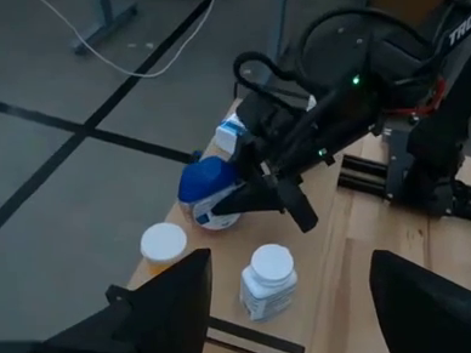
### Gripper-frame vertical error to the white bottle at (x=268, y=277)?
The gripper should go 5.1in down.

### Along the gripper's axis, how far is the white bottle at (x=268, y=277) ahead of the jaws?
8.4in in the pointing direction.

